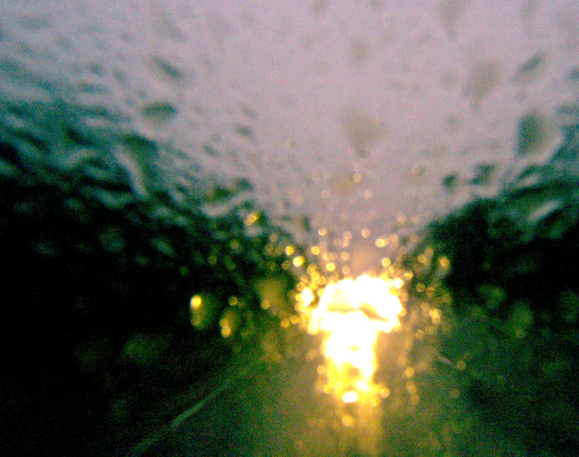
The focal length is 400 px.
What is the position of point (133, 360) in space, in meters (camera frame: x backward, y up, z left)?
(-13.13, -4.22, 4.86)

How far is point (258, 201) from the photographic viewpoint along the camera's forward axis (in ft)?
237

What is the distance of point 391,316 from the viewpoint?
66.9ft

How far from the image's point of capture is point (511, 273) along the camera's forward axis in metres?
26.7

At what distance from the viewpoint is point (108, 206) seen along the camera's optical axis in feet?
45.7

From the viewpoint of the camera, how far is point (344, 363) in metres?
8.21

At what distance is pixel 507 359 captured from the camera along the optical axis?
25.4 feet

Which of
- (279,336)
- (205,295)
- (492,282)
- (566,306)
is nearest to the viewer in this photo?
(279,336)

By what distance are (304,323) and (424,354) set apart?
9.99m

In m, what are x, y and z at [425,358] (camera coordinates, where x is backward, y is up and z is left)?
(-8.43, -2.94, -3.07)

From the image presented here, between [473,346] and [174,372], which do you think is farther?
[473,346]

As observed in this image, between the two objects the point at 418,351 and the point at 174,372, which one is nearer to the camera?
the point at 174,372

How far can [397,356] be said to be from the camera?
8.73 metres

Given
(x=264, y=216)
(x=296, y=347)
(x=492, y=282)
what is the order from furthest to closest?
(x=264, y=216), (x=492, y=282), (x=296, y=347)

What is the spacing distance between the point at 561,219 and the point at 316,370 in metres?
27.1

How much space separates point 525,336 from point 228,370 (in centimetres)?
869

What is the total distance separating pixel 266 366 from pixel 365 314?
14514mm

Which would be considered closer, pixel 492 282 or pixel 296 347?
pixel 296 347

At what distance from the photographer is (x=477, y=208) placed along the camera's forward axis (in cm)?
3794

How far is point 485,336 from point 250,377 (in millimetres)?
7652

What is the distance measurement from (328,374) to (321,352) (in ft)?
8.99

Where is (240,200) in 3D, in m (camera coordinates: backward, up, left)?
(-58.32, 3.46, 6.53)

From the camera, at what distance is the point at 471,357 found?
8207 mm
